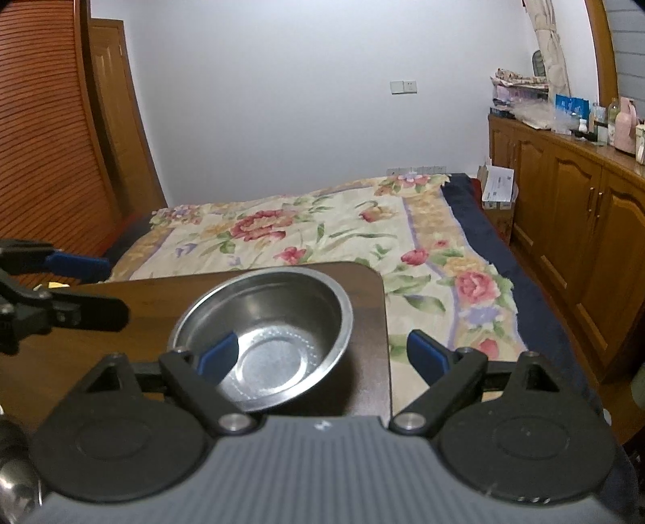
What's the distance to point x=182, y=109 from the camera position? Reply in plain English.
Maybe 1.81 m.
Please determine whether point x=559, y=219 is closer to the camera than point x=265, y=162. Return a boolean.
True
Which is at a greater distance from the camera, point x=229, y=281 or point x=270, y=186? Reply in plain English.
The farther one is point x=270, y=186.
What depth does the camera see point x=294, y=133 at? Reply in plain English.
It's about 1.88 m away.
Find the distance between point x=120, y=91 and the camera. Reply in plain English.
Approximately 1.54 m.
